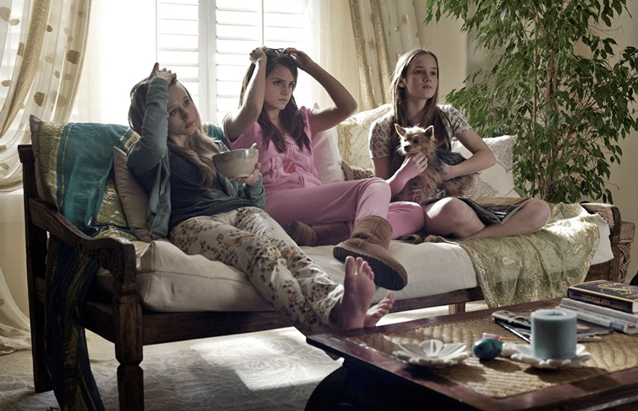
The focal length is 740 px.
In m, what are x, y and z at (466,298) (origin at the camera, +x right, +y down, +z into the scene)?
(0.48, 0.30, 2.38)

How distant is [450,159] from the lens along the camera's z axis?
273 cm

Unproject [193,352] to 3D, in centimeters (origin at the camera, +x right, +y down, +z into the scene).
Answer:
(-47, 55, 277)

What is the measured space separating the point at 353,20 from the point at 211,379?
201 cm

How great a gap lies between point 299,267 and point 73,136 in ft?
3.01

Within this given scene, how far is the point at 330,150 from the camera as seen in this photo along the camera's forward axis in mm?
2812

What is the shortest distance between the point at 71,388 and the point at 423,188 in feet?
4.48

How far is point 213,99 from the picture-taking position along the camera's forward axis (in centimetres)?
348

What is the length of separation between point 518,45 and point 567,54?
226mm

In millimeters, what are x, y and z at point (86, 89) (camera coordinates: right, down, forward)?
(-984, -493, 3123)

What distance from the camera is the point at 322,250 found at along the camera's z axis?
2344 millimetres

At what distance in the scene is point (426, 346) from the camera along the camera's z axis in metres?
1.40

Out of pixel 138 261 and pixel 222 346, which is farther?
pixel 222 346

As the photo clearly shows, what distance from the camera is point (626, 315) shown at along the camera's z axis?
1626 millimetres

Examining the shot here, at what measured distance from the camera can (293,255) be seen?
2.02 metres

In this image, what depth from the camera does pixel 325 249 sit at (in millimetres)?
2365

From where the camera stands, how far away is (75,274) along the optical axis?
2014 mm

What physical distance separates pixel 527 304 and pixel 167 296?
2.94 feet

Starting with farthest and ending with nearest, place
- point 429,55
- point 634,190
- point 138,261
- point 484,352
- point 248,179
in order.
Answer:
point 634,190 > point 429,55 > point 248,179 > point 138,261 > point 484,352

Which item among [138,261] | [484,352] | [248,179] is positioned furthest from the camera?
[248,179]

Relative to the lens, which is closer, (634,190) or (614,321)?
(614,321)

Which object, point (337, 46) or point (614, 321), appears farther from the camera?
point (337, 46)

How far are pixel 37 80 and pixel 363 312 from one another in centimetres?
189
